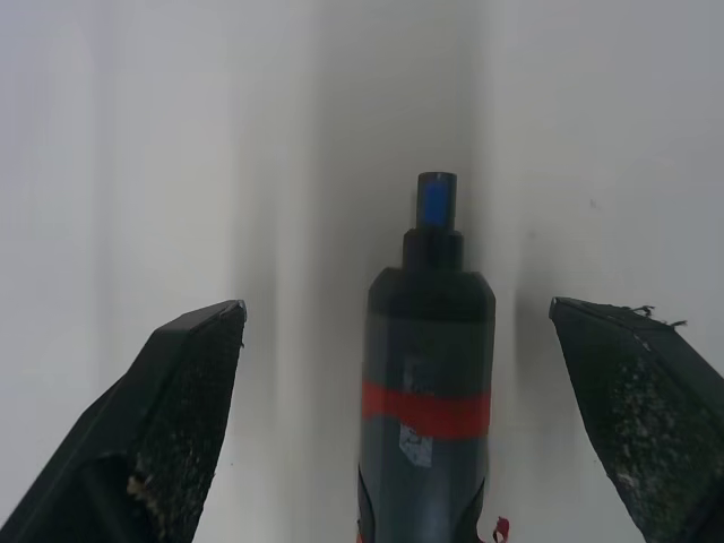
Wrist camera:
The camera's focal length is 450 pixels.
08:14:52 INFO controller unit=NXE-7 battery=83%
How far into the scene is the spot at column 362, row 22, counting from the camera? Answer in millimetres.
128
What's the distance to the spot seen at column 430, row 385 from the camera position? Answer in millimetres.
97
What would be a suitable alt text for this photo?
A dark, bottle-shaped object with a red stripe sits between two black gripper jaws against a pale surface.
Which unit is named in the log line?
The unit named in the log line is NXE-7.
From where the camera stands, is the spot at column 587, row 387 or the spot at column 519, row 248 closer?
spot at column 587, row 387
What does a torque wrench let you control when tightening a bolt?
It lets you control how much turning force is applied to the bolt.
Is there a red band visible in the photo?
yes
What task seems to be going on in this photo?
lining up to grip a dark object
